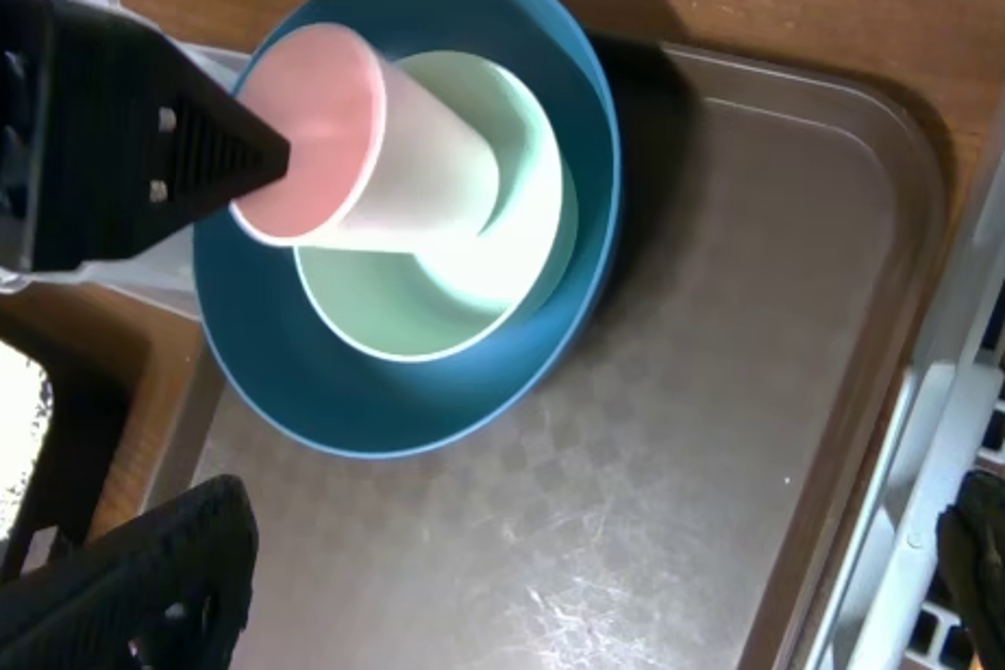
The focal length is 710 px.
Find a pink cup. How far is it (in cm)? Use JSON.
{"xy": [388, 183], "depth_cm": 23.0}
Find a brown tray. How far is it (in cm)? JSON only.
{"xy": [616, 538], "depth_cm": 27.2}
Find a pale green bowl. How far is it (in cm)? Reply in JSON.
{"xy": [412, 305], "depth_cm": 29.6}
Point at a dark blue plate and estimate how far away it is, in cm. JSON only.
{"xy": [364, 407], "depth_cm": 29.3}
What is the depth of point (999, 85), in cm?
24.6
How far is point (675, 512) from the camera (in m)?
0.27
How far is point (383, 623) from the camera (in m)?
0.30
